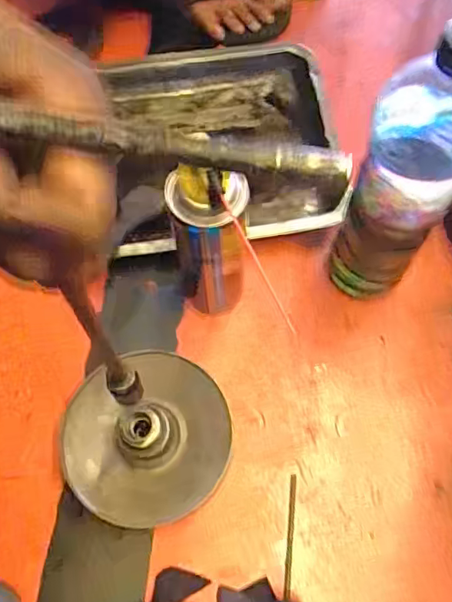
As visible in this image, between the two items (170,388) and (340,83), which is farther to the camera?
(340,83)

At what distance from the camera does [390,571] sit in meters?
0.478

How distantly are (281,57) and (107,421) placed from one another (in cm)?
46.9

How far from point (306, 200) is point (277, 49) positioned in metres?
0.193

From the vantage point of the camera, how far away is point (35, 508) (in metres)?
0.502

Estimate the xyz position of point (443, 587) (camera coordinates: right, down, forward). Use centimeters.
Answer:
(19.7, 26.0, 47.1)

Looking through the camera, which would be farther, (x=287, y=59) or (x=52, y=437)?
(x=287, y=59)

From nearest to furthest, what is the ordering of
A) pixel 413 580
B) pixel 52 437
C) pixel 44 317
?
pixel 413 580 → pixel 52 437 → pixel 44 317

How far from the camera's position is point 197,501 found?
19.57 inches

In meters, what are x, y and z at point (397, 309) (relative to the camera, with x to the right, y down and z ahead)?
(0.184, 0.009, 0.559)

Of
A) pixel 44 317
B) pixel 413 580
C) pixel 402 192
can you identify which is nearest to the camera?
pixel 402 192

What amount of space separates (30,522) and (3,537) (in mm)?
25

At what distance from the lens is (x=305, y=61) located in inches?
24.98

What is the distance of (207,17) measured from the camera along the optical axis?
0.705 m

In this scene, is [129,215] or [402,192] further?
[129,215]

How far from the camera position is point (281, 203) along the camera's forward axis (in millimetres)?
614

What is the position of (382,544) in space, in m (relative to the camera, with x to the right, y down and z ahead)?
(0.146, 0.228, 0.488)

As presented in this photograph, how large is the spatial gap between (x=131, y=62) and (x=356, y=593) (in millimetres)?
627

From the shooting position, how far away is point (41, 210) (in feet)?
0.443

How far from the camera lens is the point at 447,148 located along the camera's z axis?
0.430 m

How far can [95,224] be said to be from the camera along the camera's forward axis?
0.140 metres

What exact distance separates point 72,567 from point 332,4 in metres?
0.765

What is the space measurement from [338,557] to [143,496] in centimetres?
18.9
